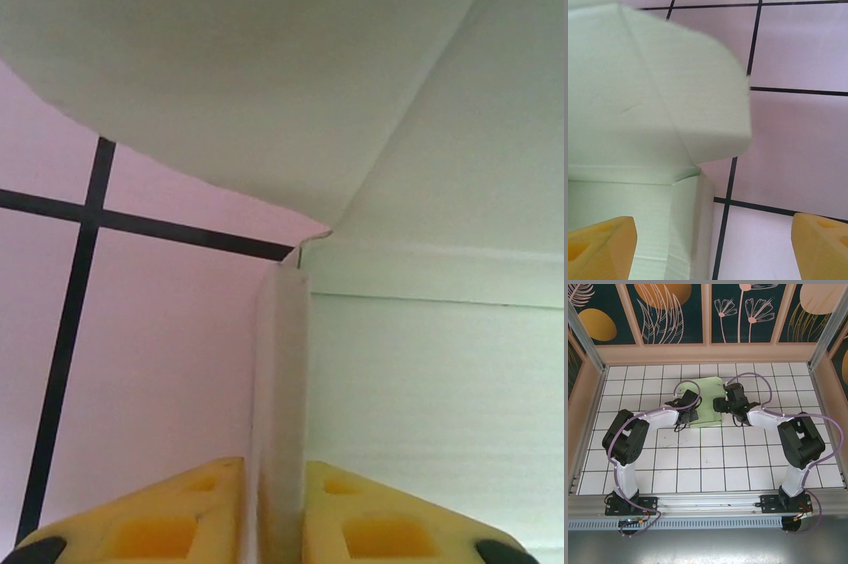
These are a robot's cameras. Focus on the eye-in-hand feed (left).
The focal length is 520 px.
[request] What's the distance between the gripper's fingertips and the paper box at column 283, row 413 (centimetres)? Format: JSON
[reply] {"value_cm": 2.5}
